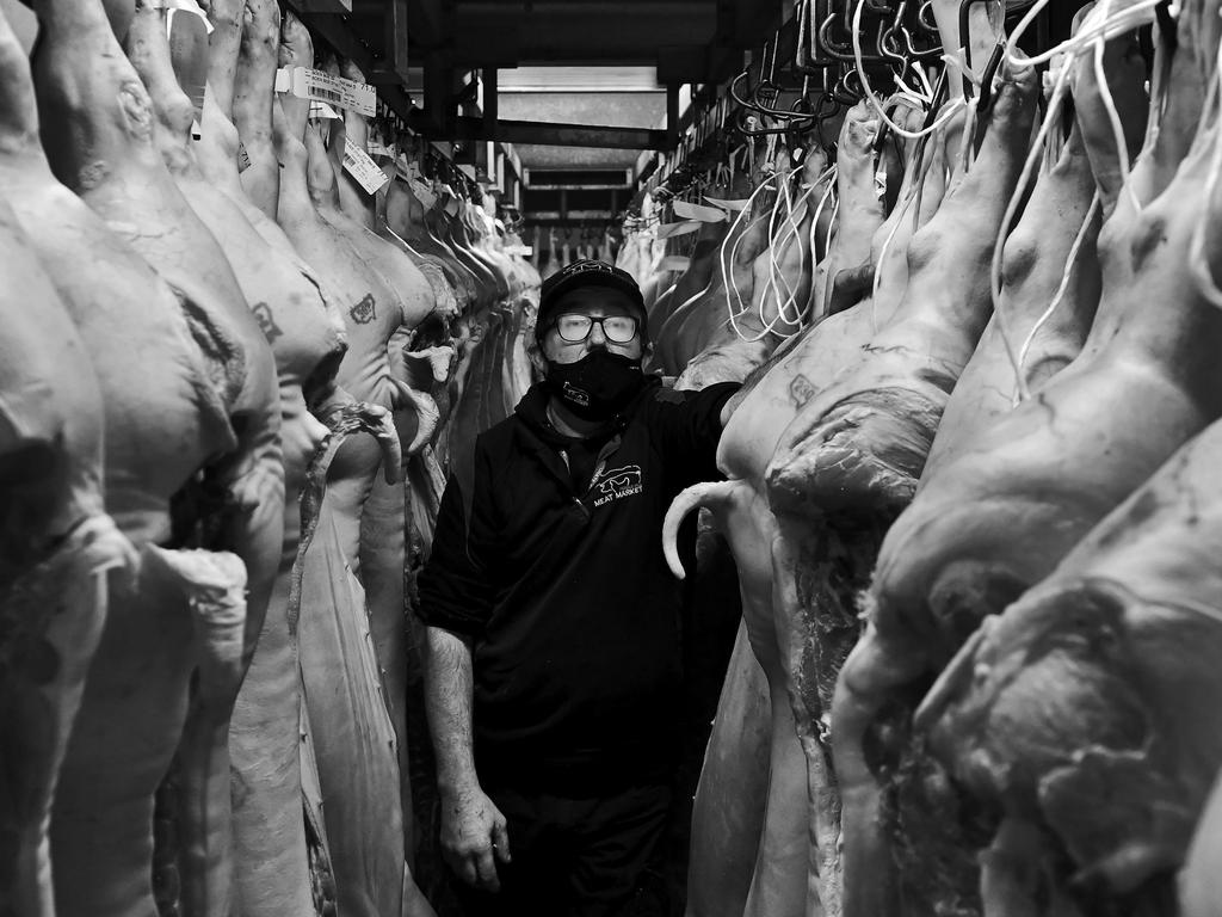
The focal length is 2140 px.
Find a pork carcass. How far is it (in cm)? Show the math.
Pixel: (411, 435)
Edges: (356, 116), (411, 856)
Apparent size = √((411 − 356)² + (856 − 116)²) = 742 px
Physical size ≈ 116.2 cm
Depth = focal length × physical size ÷ apparent size = 2140 × 116.2 ÷ 742 = 335.1 cm
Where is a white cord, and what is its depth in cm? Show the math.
Pixel: (1011, 219)
Edges: (1020, 398), (1065, 67)
Apparent size = √((1065 − 1020)² + (398 − 67)²) = 334 px
Physical size ≈ 34.9 cm
Depth = focal length × physical size ÷ apparent size = 2140 × 34.9 ÷ 334 = 223.6 cm
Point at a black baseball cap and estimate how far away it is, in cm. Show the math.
Pixel: (587, 278)
Edges: (539, 294), (635, 283)
Apparent size = √((635 − 539)² + (294 − 283)²) = 97 px
Physical size ≈ 16.9 cm
Depth = focal length × physical size ÷ apparent size = 2140 × 16.9 ÷ 97 = 372.8 cm
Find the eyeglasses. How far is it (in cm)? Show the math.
Pixel: (586, 325)
Edges: (556, 326), (635, 328)
Apparent size = √((635 − 556)² + (328 − 326)²) = 79 px
Physical size ≈ 13.7 cm
Depth = focal length × physical size ÷ apparent size = 2140 × 13.7 ÷ 79 = 371.1 cm
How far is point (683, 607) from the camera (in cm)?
358.4
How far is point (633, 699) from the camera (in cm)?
343.6
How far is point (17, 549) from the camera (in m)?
2.036
